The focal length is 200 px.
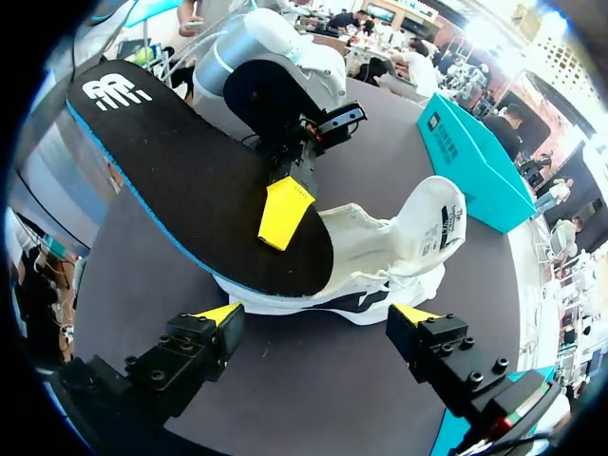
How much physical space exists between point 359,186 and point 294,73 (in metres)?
0.237

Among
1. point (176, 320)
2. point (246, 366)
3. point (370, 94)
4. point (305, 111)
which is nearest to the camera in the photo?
point (176, 320)

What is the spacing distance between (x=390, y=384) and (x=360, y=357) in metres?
0.066

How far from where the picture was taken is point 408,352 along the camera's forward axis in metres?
0.075

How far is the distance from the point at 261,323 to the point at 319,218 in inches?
5.56

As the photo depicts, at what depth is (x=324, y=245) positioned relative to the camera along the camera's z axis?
162mm

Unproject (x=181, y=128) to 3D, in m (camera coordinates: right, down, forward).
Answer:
(-0.069, -0.054, 0.074)

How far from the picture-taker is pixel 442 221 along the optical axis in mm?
122

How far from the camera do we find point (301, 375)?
0.620 ft

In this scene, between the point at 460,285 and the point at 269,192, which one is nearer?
the point at 269,192

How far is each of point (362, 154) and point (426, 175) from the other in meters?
0.166

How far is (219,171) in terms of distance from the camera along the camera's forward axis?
93 mm

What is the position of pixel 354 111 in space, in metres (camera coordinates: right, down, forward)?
(0.028, -0.091, 0.128)

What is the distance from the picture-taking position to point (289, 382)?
18.2 centimetres

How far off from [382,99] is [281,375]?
0.800 metres

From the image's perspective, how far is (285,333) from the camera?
20.9 cm

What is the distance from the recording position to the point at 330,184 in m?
0.321

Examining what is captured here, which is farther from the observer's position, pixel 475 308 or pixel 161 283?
pixel 475 308

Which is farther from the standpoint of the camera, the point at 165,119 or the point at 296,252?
the point at 296,252

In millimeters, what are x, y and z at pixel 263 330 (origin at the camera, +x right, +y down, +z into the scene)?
(-62, 111, 206)

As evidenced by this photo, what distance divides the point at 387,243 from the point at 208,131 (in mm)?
166

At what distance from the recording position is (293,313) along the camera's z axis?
221mm

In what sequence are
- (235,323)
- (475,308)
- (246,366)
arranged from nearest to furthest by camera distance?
1. (235,323)
2. (246,366)
3. (475,308)
